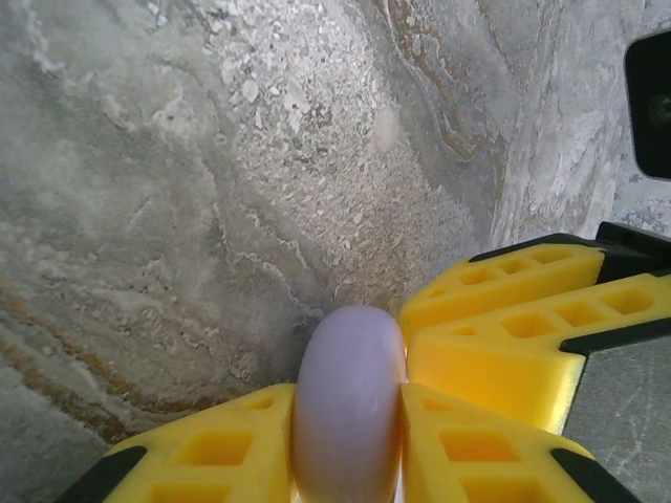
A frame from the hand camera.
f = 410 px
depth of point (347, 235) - 11.1 cm
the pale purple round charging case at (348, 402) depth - 7.5 cm
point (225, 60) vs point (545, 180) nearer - point (225, 60)
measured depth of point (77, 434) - 6.6 cm
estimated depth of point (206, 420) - 7.1 cm
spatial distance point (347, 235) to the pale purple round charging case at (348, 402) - 4.8 cm
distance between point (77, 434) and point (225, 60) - 6.9 cm
